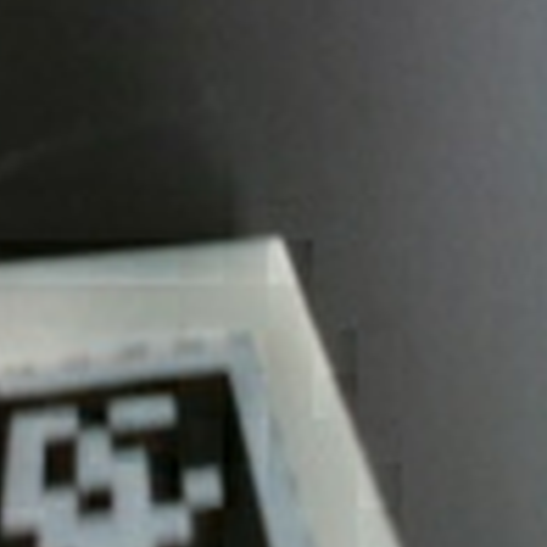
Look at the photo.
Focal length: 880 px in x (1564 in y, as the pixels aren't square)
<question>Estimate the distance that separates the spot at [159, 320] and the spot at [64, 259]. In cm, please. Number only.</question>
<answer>1.1</answer>
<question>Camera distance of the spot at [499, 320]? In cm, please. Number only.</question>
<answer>10.1</answer>
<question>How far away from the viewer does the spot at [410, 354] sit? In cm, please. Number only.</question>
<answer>9.9</answer>
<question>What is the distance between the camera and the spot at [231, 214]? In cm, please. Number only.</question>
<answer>9.1</answer>
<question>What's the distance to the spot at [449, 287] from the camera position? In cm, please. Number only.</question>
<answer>9.9</answer>
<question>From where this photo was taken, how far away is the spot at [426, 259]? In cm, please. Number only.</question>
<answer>9.8</answer>
